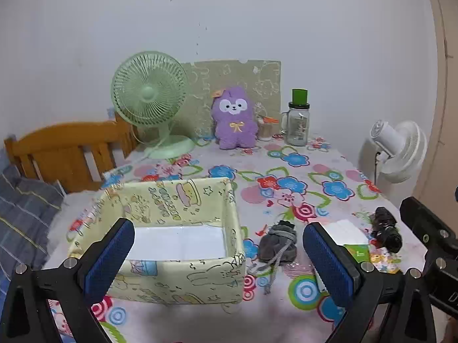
Operator: How wide must the gripper open to fit around the purple plush? Answer in cm.
Robot: 12.9
Operator: Which is the far one, the mint-green fan or the box?
Robot: mint-green fan
